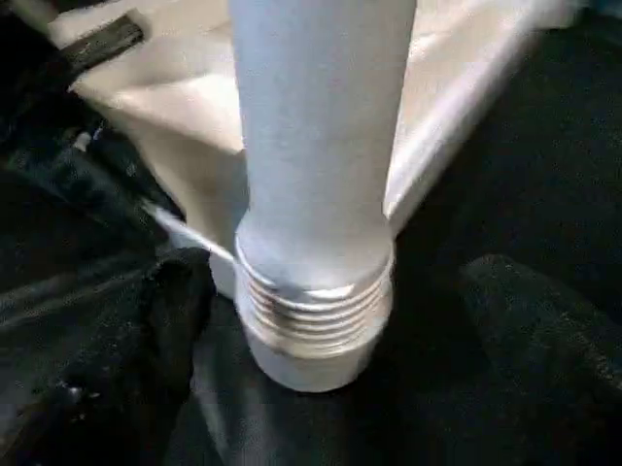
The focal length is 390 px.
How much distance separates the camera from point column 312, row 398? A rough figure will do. 0.15 meters.
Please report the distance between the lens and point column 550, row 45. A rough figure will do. 0.41 meters.
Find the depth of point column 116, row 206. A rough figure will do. 0.19 meters.
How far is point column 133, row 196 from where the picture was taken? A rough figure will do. 0.19 meters.
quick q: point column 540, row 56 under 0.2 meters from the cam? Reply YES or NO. NO.
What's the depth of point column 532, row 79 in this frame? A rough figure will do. 0.35 meters.
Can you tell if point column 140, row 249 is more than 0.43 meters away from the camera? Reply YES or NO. NO.
